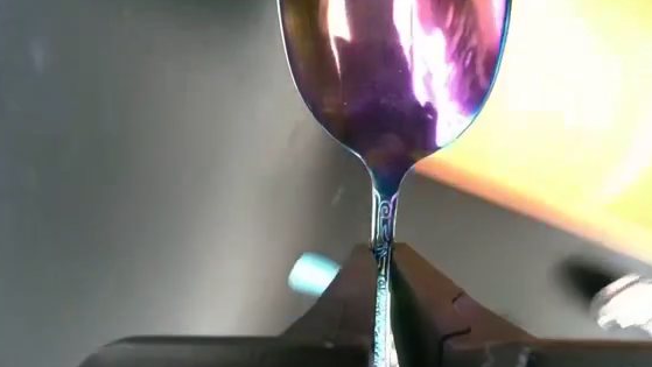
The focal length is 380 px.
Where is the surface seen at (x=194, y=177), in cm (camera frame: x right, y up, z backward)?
(-8.0, 0.3, -23.5)

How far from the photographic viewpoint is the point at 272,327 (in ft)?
0.792

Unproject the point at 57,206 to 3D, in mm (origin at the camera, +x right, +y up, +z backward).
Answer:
(-165, -15, -238)

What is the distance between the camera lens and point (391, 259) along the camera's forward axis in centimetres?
9.2

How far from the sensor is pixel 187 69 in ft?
0.751

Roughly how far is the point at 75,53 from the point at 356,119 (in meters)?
0.216

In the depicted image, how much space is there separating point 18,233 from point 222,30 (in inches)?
6.99

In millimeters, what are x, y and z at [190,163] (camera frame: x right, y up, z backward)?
(-82, 12, -234)

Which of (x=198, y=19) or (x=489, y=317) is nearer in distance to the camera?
(x=489, y=317)

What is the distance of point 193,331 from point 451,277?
0.557 ft

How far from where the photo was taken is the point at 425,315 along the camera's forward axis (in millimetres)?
65

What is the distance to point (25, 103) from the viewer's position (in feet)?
0.761

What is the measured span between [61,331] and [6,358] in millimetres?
40

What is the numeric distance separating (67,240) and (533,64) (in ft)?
1.001

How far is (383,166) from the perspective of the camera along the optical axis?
0.309 ft

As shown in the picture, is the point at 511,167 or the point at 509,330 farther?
the point at 511,167

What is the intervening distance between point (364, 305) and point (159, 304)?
216mm

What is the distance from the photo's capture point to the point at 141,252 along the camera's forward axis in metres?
0.240

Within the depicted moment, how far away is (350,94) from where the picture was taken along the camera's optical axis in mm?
90

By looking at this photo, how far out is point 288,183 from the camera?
0.234 meters
